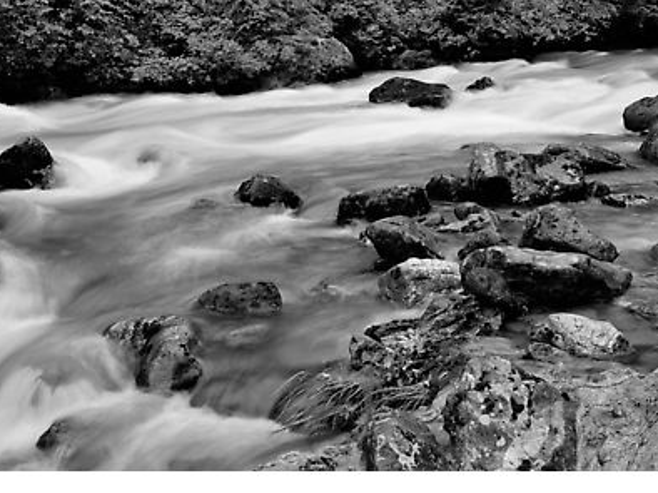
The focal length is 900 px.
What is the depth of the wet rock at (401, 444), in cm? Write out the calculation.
Opposite edges: (358, 445), (442, 445)
Physical size ≈ 31.2 cm
Size in pixels = 442 − 358 = 84 px
Depth = focal length × physical size ÷ size in pixels = 900 × 31.2 ÷ 84 = 334.3 cm
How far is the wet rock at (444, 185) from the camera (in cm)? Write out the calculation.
Opposite edges: (423, 186), (470, 186)
Physical size ≈ 38.4 cm
Size in pixels = 470 − 423 = 47 px
Depth = focal length × physical size ÷ size in pixels = 900 × 38.4 ÷ 47 = 735.3 cm
